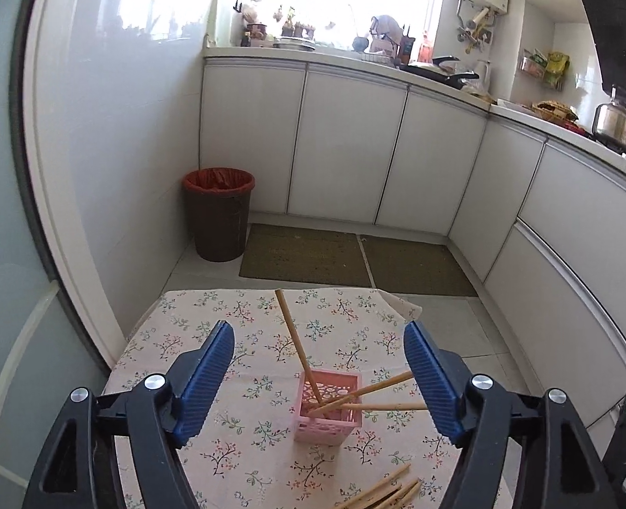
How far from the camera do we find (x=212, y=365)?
0.09 m

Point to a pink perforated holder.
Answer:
(319,434)

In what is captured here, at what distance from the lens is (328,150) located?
1.08 metres

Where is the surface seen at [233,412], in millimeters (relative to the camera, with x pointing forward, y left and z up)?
(356, 117, -228)

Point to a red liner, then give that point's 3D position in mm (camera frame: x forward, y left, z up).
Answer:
(219, 179), at (1048, 367, 294)

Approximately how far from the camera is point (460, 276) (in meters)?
1.19

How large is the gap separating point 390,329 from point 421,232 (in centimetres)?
90.9

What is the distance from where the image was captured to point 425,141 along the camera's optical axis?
1053 millimetres

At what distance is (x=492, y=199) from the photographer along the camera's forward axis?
97.6cm

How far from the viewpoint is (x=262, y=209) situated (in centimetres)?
123.2

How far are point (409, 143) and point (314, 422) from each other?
108.5 centimetres

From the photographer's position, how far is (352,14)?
47.12 inches

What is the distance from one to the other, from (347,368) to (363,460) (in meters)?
0.17

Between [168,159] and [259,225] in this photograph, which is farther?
[259,225]

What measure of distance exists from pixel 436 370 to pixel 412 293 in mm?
1034

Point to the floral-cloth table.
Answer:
(238,432)

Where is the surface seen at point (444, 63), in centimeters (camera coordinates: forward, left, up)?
(104.8, -63.1, 93.3)

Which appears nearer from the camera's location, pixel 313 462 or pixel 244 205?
pixel 313 462

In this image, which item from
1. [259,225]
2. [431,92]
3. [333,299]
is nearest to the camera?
[333,299]

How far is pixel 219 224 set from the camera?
3.117 ft
